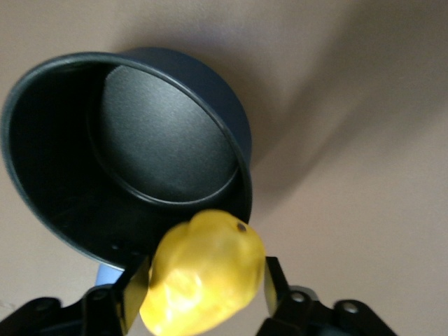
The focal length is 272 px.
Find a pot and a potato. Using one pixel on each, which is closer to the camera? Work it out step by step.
Pot: at (174, 133), depth ≈ 24.2 cm
Potato: at (203, 273), depth ≈ 13.5 cm
Compare the depths: 13.5 < 24.2
Closer to the camera: potato
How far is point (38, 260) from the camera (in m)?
0.387
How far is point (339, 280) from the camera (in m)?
0.304
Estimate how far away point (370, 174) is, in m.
0.236
